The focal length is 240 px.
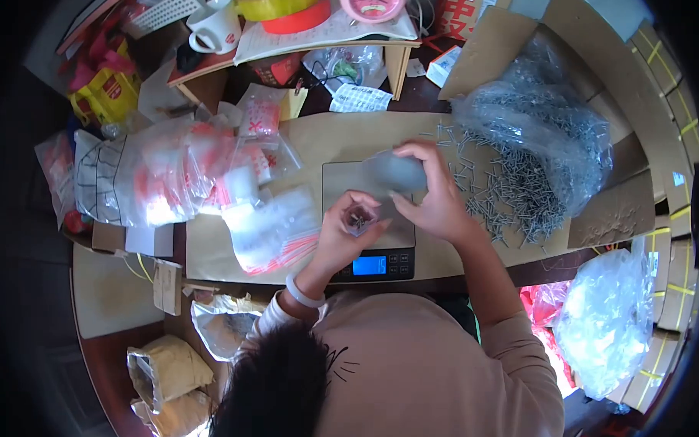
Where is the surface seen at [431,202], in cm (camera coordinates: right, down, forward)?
(9.3, -1.8, 25.6)

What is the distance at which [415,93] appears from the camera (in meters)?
0.49

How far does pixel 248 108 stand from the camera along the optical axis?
17.62 inches

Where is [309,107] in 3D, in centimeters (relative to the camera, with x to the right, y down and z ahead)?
(-9.3, -25.4, 49.2)

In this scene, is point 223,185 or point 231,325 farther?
point 231,325

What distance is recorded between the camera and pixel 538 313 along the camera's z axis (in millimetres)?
561

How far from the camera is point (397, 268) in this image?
16.39 inches

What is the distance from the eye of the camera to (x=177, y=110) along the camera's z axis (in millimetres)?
451

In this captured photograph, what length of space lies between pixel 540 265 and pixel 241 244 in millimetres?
665

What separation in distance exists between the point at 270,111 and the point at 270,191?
18.1 cm

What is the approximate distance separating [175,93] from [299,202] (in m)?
0.44

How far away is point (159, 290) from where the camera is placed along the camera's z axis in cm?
55.6

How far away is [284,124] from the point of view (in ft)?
1.60

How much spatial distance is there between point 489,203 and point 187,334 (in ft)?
4.22

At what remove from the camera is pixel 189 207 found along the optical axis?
15.23 inches

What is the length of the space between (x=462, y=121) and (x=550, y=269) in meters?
0.42

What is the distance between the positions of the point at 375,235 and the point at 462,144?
32.2 cm

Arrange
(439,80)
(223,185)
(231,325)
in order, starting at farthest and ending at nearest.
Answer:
(231,325) > (439,80) > (223,185)

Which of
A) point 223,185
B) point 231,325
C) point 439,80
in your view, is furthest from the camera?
point 231,325

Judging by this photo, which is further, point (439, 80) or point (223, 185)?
point (439, 80)

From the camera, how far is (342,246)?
0.30 m

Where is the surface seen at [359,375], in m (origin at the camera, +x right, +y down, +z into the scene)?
(0.010, 0.155, 0.195)
